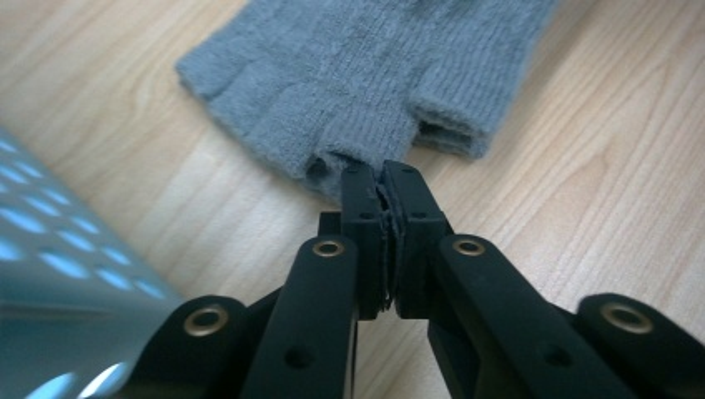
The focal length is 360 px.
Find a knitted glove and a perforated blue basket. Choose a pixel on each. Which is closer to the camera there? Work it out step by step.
Knitted glove: at (321, 77), depth ≈ 13.5 cm
Perforated blue basket: at (87, 301), depth ≈ 6.3 cm
Depths: 6.3 < 13.5
Closer to the camera: perforated blue basket
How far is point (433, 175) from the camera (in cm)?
13.1
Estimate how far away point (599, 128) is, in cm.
13.5
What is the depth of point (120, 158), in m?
0.138
